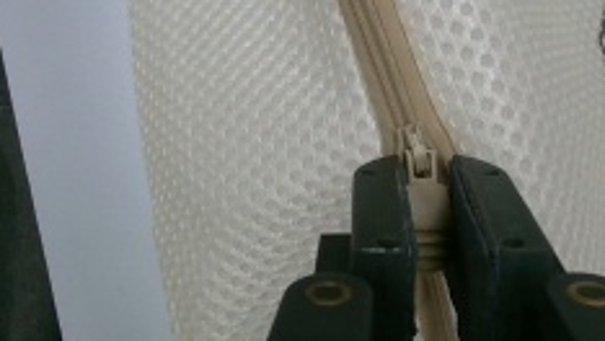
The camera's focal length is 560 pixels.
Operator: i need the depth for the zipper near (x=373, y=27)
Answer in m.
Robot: around 0.096 m
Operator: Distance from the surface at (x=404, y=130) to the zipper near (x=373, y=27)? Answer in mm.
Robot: around 19 mm
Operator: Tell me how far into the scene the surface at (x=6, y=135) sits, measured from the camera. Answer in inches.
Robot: around 10.4 in
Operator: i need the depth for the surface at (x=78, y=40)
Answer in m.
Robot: around 0.172 m
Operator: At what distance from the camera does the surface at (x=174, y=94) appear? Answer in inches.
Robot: around 4.8 in
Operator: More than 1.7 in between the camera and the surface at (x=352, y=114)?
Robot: yes
